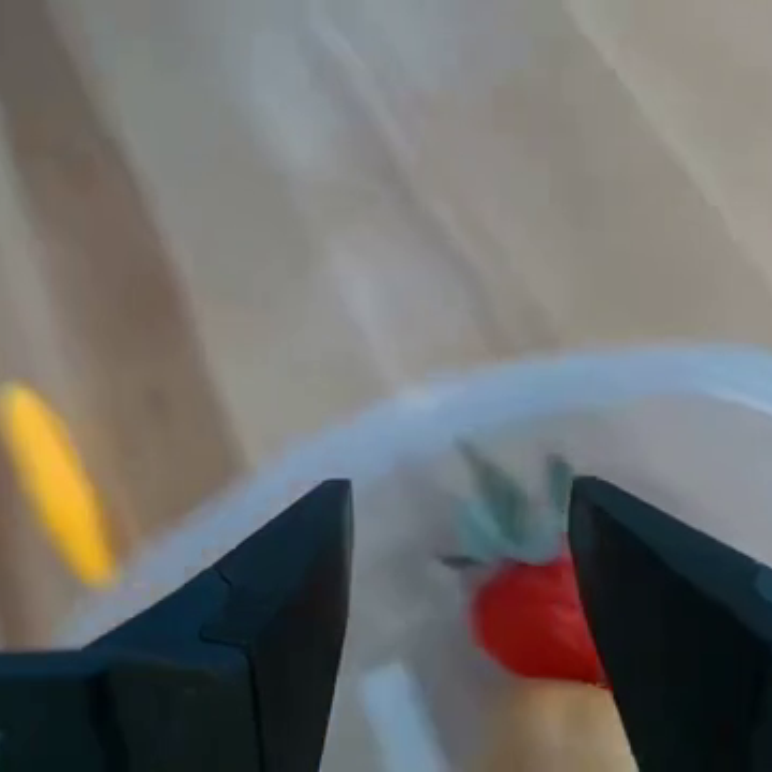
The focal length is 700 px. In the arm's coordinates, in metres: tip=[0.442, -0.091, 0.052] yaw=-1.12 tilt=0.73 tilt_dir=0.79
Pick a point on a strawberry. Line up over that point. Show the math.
Strawberry: pixel (535, 614)
Spot straight below the gripper: (517, 545)
Error right in the picture ≈ 0.003 m
Error up in the picture ≈ -0.016 m
Picture right, in the arm's axes = (cos(yaw), sin(yaw)) = (cos(-1.12), sin(-1.12)) = (0.436, -0.900)
Picture up, in the arm's axes = (-sin(yaw), cos(yaw)) = (0.900, 0.436)
Move = error right · picture right + error up · picture up = 0.003 · (0.436, -0.900) + (-0.016) · (0.900, 0.436) = (-0.013, -0.010) m
New position = tip + move = (0.442, -0.091) + (-0.013, -0.010) = (0.429, -0.101) m
Length of the move = √((-0.013)² + (-0.010)²) = 0.016 m
Lined up to begin with (within 0.02 m)? 0.016 < 0.02, so yes
